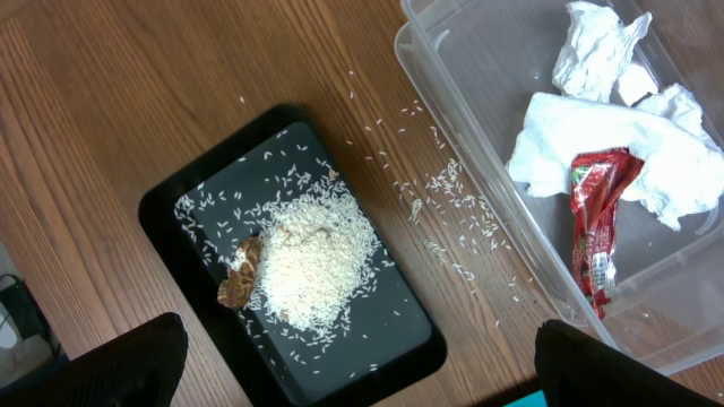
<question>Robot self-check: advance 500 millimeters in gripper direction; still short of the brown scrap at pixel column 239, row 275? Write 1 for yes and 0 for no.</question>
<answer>0</answer>
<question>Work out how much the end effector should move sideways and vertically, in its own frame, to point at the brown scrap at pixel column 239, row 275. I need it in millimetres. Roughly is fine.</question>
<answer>118 to the left and 141 down</answer>
